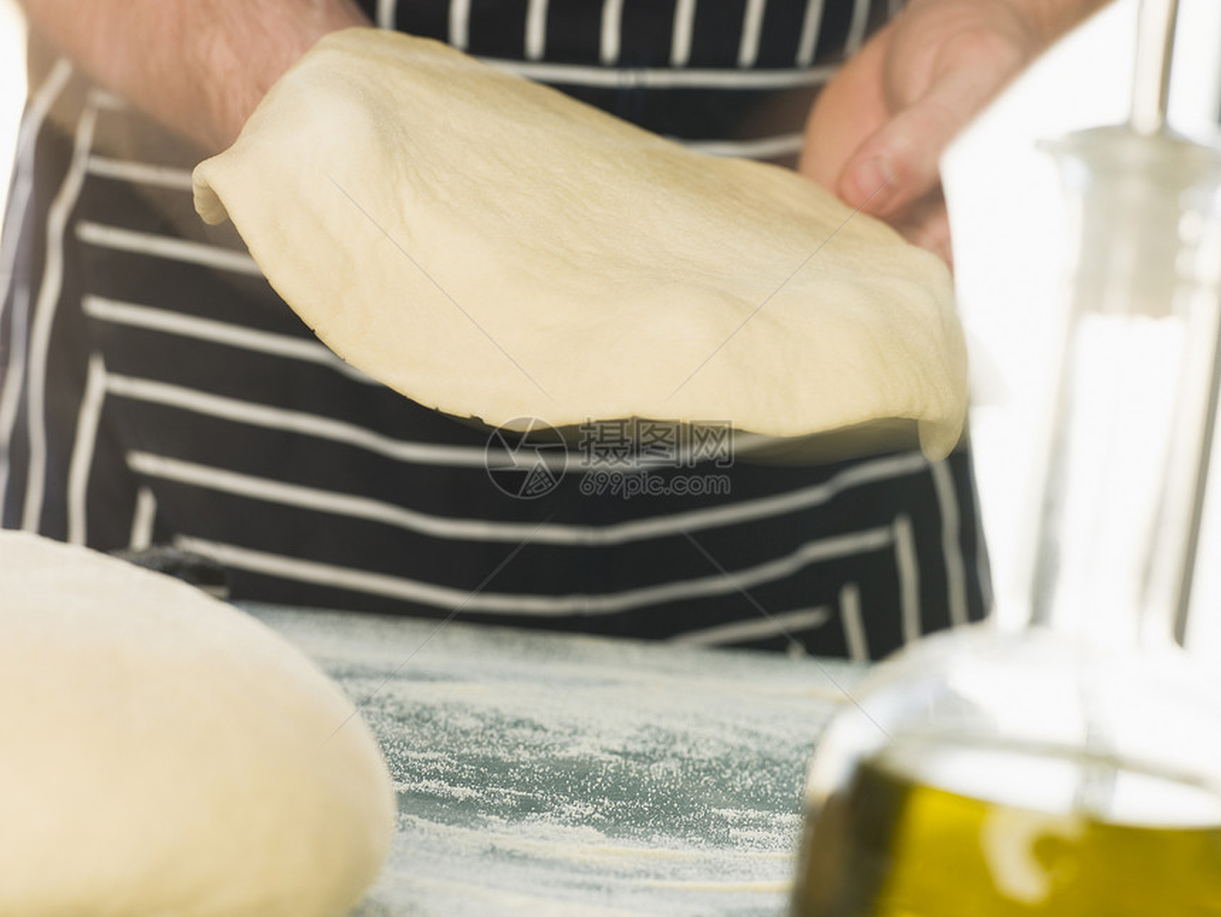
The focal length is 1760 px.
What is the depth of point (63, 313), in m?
1.125
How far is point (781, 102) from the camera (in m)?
1.044
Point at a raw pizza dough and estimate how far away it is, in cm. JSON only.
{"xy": [575, 256], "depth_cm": 77.8}
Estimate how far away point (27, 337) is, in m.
1.158
